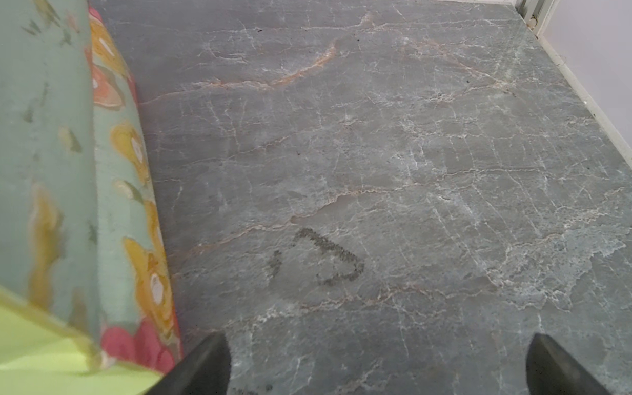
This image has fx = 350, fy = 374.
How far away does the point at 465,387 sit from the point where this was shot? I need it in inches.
6.1
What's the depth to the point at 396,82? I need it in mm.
274
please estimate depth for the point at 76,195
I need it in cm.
13.1
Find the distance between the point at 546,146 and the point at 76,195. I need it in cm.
27.3
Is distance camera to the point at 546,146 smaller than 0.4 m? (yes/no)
Yes.
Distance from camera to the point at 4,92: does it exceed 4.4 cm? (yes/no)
Yes.
